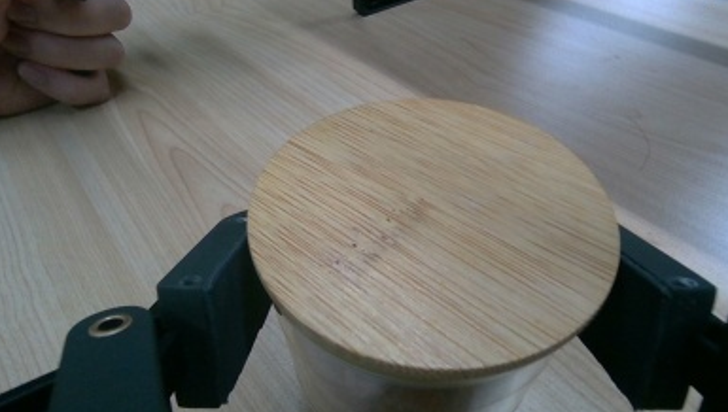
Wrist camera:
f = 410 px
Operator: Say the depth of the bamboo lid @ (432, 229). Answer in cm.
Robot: 7.5 centimetres.
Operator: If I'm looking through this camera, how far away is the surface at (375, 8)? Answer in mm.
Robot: 401 millimetres.
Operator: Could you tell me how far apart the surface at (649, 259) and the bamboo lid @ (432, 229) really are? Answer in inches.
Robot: 1.6 inches.
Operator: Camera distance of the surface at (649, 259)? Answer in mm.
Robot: 73 millimetres.
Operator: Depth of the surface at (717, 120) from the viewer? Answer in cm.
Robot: 25.0 centimetres.
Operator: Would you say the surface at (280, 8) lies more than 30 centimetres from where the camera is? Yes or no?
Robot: Yes.
